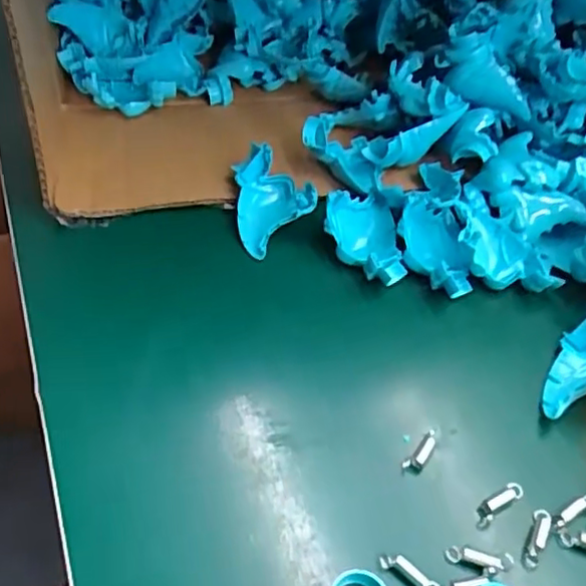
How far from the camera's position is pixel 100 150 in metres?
0.53

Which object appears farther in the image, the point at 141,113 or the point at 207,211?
the point at 141,113

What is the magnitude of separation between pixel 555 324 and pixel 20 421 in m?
0.77

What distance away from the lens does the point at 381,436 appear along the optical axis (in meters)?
0.54

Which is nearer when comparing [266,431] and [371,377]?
[371,377]

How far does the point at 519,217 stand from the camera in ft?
1.40

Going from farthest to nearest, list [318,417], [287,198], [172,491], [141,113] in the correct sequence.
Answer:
1. [172,491]
2. [318,417]
3. [141,113]
4. [287,198]

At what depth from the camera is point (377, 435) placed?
539mm

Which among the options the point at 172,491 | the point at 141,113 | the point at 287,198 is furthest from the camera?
the point at 172,491

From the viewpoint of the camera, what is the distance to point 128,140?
52.4 cm

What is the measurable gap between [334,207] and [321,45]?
0.679 feet

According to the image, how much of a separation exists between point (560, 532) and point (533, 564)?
0.02m

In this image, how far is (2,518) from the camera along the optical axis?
87.6 cm

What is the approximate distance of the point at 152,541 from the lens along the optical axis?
62.8 centimetres

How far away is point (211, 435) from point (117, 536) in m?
0.15

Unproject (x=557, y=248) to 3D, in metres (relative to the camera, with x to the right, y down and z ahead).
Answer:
(0.174, -0.030, 0.436)

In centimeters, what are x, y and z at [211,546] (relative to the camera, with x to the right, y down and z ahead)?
(-7.7, 23.9, 61.5)

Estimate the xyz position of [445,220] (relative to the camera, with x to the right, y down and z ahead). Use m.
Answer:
(0.100, -0.048, 0.434)

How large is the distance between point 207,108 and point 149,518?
1.277 ft

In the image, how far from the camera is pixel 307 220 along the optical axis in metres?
0.42

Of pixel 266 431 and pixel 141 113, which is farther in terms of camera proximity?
pixel 266 431

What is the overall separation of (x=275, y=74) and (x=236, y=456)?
0.33m

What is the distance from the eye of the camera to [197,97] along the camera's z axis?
20.21 inches
